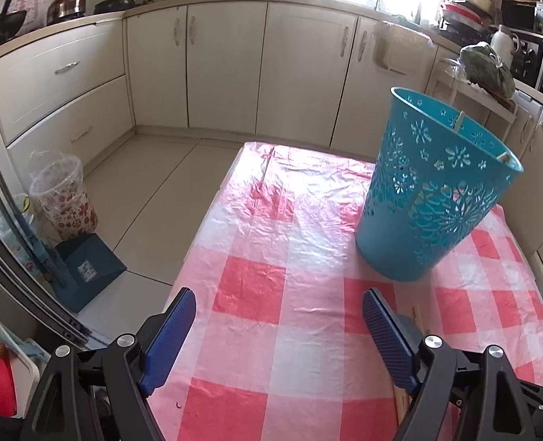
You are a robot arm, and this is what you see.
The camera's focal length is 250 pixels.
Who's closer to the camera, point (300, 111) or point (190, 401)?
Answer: point (190, 401)
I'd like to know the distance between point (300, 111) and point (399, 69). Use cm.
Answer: 49.1
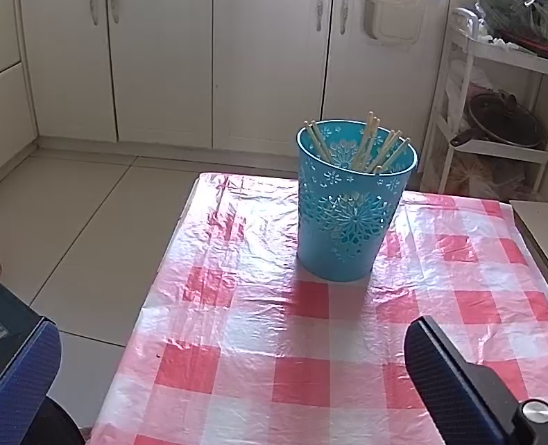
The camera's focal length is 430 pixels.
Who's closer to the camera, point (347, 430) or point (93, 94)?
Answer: point (347, 430)
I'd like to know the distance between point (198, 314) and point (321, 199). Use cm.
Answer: 17.9
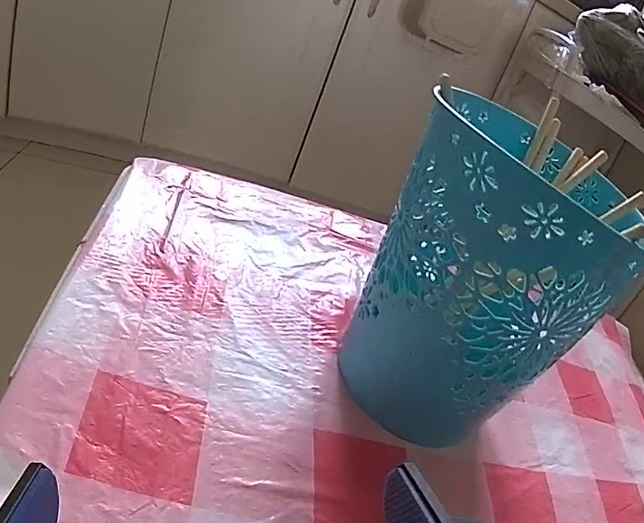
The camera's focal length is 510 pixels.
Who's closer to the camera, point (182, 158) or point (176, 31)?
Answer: point (176, 31)
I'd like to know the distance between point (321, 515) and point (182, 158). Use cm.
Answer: 110.4
